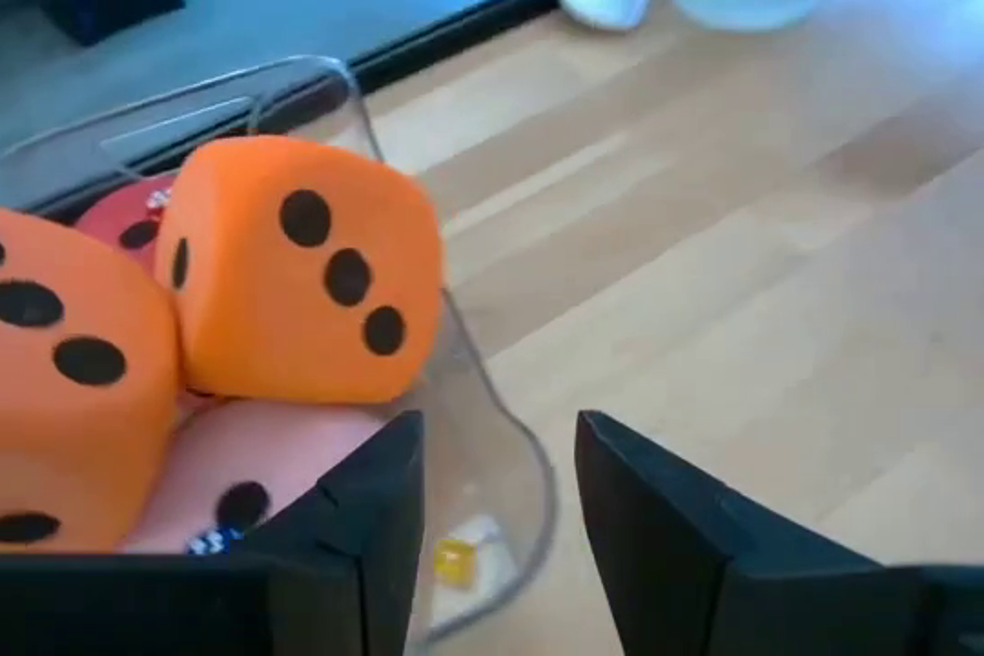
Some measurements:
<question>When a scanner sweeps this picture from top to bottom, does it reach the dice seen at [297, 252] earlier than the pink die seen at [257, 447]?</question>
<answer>Yes</answer>
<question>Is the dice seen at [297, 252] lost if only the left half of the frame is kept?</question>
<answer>No</answer>
